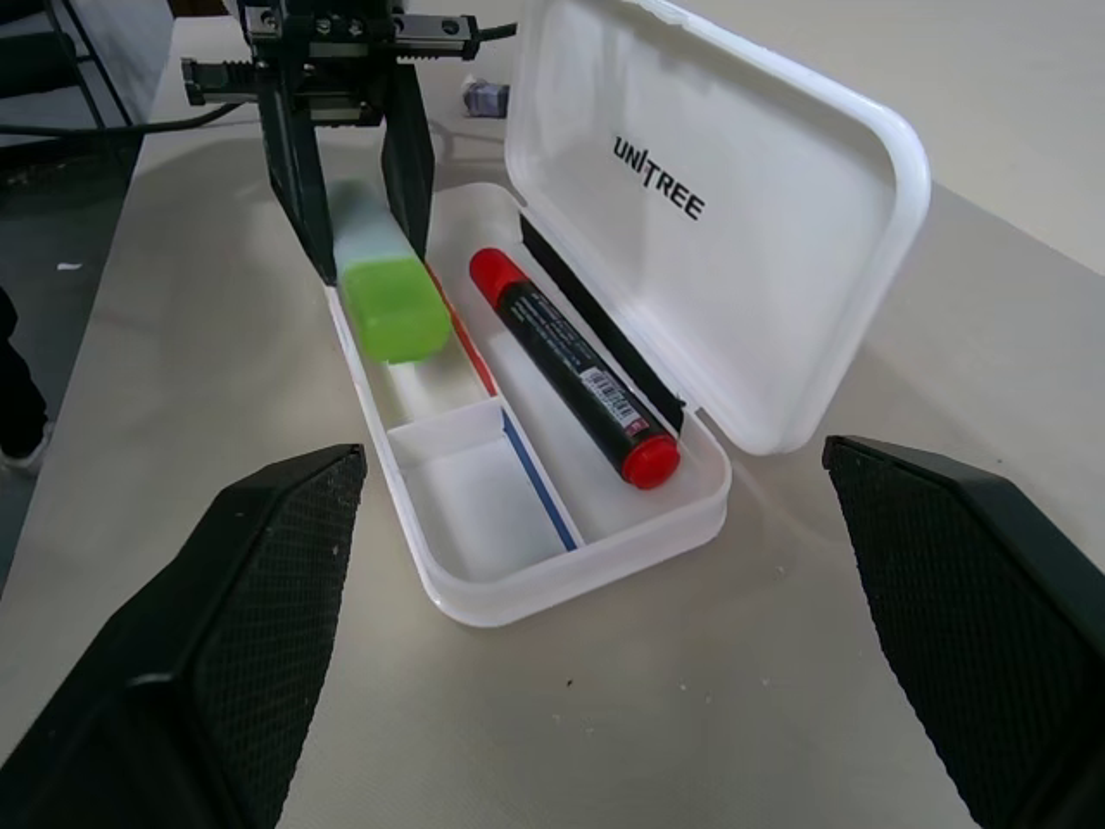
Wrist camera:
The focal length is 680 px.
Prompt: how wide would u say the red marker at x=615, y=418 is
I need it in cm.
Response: ~1.5 cm

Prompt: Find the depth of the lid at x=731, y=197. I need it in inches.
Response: ~6.3 in

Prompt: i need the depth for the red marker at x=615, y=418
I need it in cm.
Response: ~17.8 cm

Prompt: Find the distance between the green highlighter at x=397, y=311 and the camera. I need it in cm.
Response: ~19.5 cm

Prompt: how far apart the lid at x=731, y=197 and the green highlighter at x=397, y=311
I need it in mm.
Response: ~95 mm

